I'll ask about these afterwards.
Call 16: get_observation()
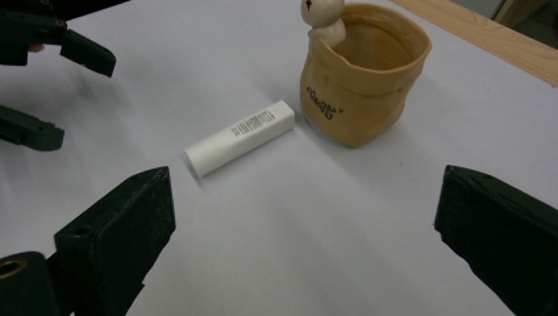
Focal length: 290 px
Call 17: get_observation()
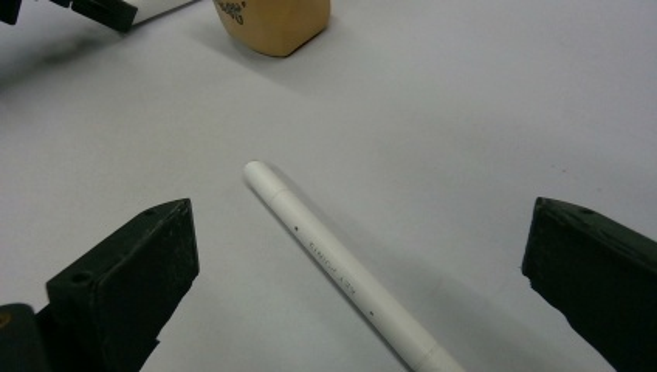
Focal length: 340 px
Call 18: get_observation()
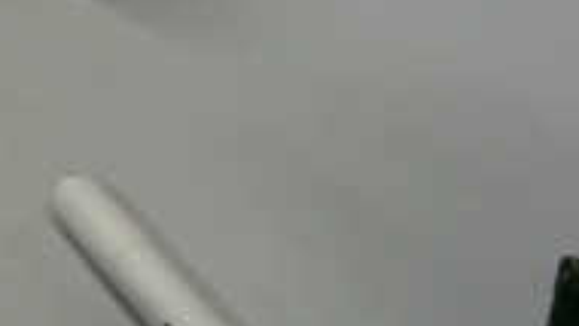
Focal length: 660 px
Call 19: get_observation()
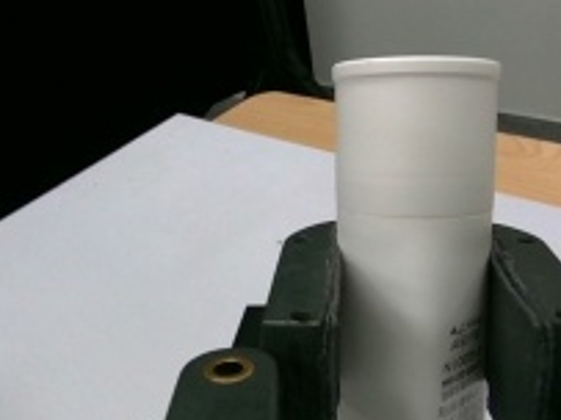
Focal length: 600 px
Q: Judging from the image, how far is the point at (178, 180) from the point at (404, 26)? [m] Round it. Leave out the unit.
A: 1.27
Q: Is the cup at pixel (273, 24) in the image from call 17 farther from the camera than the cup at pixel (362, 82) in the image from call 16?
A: yes
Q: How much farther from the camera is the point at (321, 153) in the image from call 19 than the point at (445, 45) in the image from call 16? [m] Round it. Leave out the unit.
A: 0.14
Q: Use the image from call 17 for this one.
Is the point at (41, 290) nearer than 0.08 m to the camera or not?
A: no
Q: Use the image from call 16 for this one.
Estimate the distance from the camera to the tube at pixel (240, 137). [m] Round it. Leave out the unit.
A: 0.21
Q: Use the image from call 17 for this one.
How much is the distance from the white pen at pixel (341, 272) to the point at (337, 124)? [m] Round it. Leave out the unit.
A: 0.09
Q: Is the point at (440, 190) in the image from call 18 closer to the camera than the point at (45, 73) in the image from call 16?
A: yes
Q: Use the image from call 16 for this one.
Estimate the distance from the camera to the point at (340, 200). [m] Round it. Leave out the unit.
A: 0.21
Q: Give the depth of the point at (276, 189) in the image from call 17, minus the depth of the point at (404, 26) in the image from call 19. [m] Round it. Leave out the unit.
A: -1.41
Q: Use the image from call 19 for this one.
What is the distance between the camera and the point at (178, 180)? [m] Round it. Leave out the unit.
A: 0.45
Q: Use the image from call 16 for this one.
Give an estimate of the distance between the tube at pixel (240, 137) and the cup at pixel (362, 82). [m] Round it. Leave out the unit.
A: 0.09
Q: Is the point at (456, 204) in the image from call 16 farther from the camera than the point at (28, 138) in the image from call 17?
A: no
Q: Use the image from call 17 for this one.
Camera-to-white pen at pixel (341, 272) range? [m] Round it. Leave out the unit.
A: 0.13
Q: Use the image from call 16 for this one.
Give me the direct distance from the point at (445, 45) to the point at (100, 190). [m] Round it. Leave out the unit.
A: 0.35
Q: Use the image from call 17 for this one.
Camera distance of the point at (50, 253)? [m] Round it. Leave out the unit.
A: 0.17
